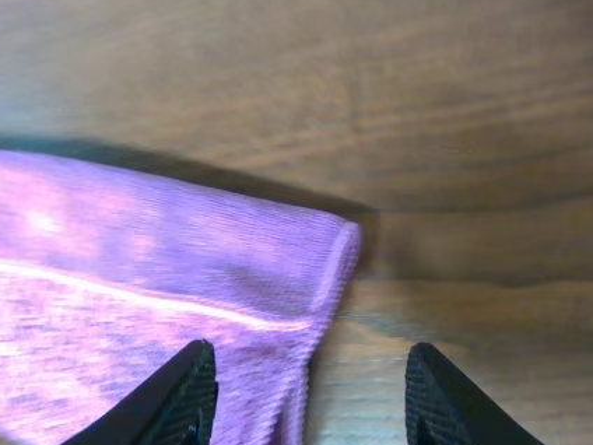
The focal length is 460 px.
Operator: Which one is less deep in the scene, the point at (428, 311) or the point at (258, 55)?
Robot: The point at (428, 311) sits closer.
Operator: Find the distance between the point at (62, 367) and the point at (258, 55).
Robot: Somewhere around 15.7 cm.
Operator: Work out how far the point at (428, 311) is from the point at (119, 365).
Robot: Close to 12.4 cm.
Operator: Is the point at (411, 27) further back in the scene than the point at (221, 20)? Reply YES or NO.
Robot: NO
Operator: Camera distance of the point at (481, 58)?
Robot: 16.3 cm.
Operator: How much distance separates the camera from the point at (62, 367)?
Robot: Its depth is about 19.2 cm.
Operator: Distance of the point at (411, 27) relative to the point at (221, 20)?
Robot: Best guess: 9.0 cm.
